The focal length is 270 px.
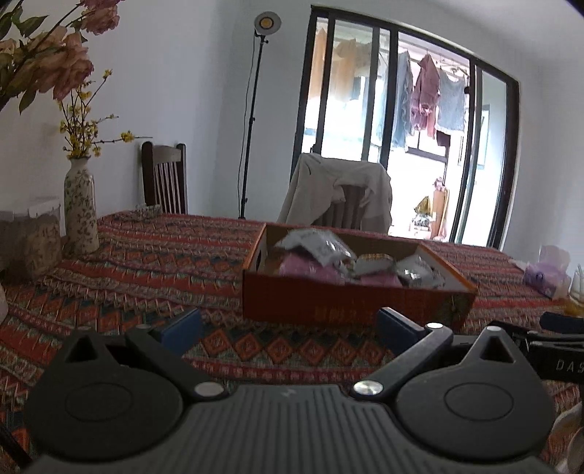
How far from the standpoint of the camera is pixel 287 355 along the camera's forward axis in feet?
0.914

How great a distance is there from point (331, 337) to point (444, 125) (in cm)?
332.6

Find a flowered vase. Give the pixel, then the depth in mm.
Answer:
(81, 207), 401 mm

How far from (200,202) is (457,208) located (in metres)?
2.289

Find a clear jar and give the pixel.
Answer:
(31, 236)

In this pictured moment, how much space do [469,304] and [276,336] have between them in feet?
0.896

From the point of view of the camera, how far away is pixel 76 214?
398mm

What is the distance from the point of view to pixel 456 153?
3375 mm

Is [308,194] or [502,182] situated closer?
[308,194]

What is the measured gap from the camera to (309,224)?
4.408 ft

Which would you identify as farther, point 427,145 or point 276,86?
point 427,145

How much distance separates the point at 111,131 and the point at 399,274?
0.810 m

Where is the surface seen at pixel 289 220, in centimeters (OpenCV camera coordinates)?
(-0.3, -11.5, 134.6)

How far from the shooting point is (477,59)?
5.683 ft

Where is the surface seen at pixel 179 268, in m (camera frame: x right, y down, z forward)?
(-0.190, 0.043, 0.444)

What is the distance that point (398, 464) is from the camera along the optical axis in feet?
0.112

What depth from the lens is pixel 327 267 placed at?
0.318 metres

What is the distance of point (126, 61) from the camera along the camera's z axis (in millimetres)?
575

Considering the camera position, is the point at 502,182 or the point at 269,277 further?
the point at 502,182
